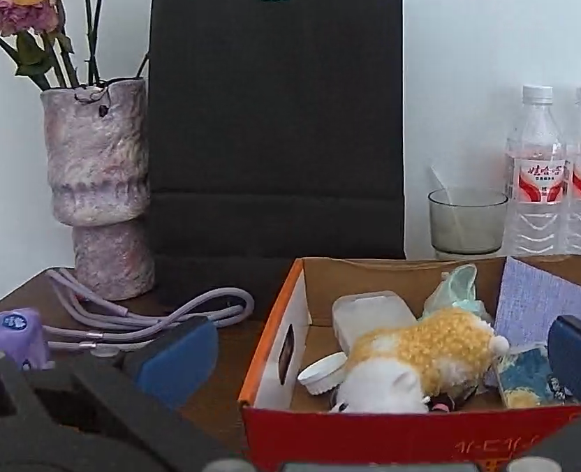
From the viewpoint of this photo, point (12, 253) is 70.6 centimetres away.
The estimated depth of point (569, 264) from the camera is 43.9 centimetres.
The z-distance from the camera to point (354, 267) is 47.3 centimetres.
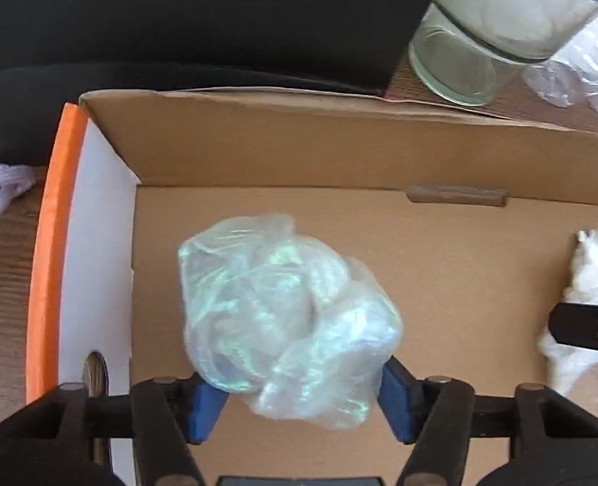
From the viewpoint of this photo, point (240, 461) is 15.5 centimetres away.
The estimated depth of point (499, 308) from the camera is 18.5 centimetres.
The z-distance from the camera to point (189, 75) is 13.6 centimetres.
